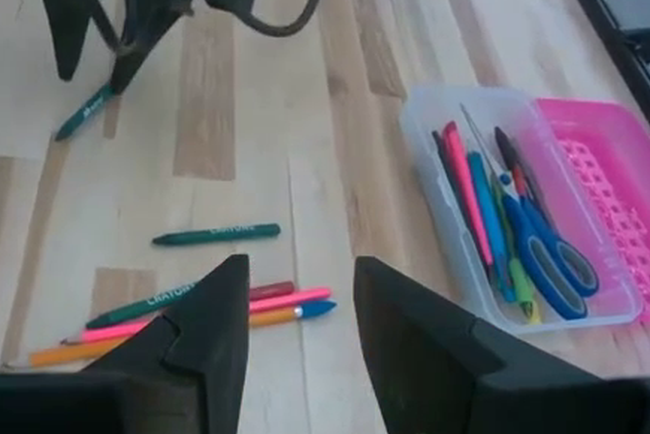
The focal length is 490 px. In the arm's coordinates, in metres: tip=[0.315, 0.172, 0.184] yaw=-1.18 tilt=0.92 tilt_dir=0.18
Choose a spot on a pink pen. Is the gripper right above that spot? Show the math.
Pink pen: pixel (266, 304)
Spot straight below the gripper: (183, 398)
Offset right in the image ≈ 0.050 m
Offset up in the image ≈ 0.057 m
Image right, in the arm's axes = (cos(yaw), sin(yaw)) = (cos(-1.18), sin(-1.18)) = (0.381, -0.925)
Image up, in the arm's axes = (-sin(yaw), cos(yaw)) = (0.925, 0.381)
Move = offset right × image right + offset up × image up = 0.050 × (0.381, -0.925) + 0.057 × (0.925, 0.381) = (0.072, -0.025) m
Goal = tip + move = (0.315, 0.172) + (0.072, -0.025) = (0.387, 0.147) m
Distance to move = √(0.072² + (-0.025)²) = 0.076 m
Lined up (within 0.02 m)? 0.076 ≥ 0.02, so no
